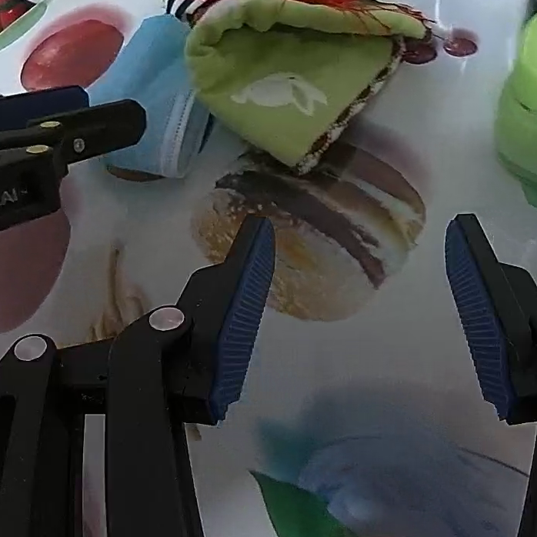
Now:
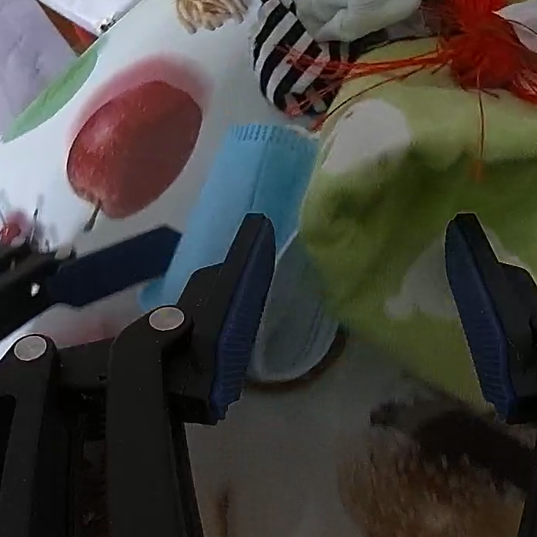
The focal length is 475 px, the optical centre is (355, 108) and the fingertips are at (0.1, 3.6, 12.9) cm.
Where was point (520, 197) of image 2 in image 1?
[322, 58]
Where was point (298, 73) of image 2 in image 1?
[191, 0]
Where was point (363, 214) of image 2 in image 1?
[219, 43]
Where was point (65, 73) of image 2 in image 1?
[17, 22]
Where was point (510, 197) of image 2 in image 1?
[315, 57]
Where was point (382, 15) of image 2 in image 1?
out of view
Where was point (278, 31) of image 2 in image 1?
out of view
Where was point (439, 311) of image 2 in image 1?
[262, 102]
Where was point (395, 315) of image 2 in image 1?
[236, 101]
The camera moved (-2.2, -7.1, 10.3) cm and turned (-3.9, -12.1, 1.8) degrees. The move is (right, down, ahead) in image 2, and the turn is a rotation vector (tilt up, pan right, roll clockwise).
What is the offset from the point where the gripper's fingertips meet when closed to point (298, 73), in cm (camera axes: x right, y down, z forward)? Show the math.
Match in image 1: (191, 0)
Lens distortion: too large to triangulate
Depth by eye ≈ 18.8 cm
Right of the camera = (x - centre x) * depth / focal length = (298 - 355) * 18.8 / 475 = -2.3 cm
Down from the camera = (y - centre y) * depth / focal length = (73 - 108) * 18.8 / 475 = -1.4 cm
From the fingertips = (right, down, depth) - fingertips = (-2.3, -1.4, 18.8) - (0.1, 3.6, 12.9) = (-2.4, -5.0, 5.9) cm
Between the fingers? no
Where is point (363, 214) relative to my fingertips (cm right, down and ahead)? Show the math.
Match in image 1: (219, 43)
Lens distortion: small
With the camera's turn undone = (219, 43) rotated by (3.9, 12.1, -1.8) degrees = (320, 15)
Parallax in y = 15 - 214 = -199 px
Pixels from centre = 15 - 108 = -93 px
Depth = (focal length * move down - pixels from centre * move ahead) / parallax = (475 * (-7.1) - (-93) * 10.3) / (-199) = (-3372.5 - (-957.9)) / (-199) = -2414.6 / (-199) = 12.1 cm
Right of the camera = (x - centre x) * depth / focal length = (363 - 355) * 12.1 / 475 = 0.2 cm
Down from the camera = (y - centre y) * depth / focal length = (214 - 108) * 12.1 / 475 = 2.7 cm
From the fingertips = (right, down, depth) - fingertips = (0.2, 2.7, 12.1) - (0.1, 3.6, 12.9) = (0.1, -0.9, -0.8) cm
Between the fingers? maybe
